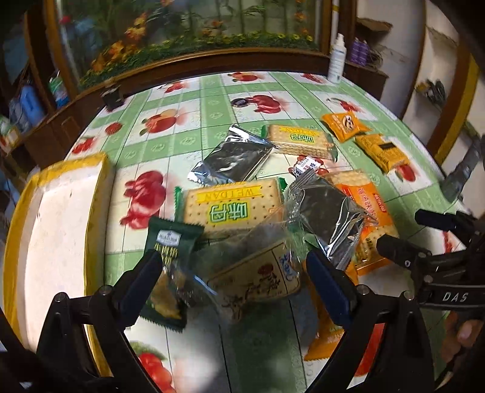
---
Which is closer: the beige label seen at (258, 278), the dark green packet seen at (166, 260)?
The beige label
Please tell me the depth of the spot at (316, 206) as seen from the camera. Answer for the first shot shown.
15.3 cm
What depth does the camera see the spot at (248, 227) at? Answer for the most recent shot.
13.8 cm
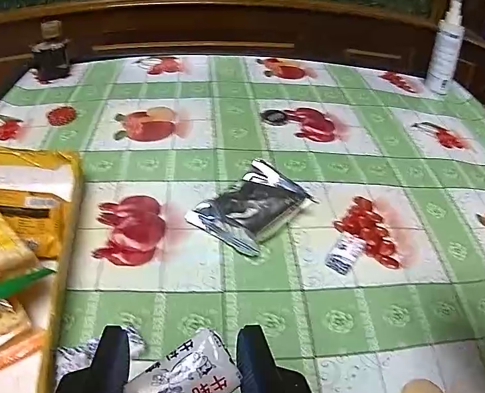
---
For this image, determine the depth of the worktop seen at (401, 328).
28.1 cm
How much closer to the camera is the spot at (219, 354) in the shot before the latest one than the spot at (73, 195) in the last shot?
20.4 cm
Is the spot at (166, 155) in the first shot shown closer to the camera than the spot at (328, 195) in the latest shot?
Yep
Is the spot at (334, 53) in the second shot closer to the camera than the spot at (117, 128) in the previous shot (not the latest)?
Nope
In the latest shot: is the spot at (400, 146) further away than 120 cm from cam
Nope
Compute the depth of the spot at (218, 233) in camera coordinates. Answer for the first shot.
14.4 cm
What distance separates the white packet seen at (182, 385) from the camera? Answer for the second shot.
10.2 cm
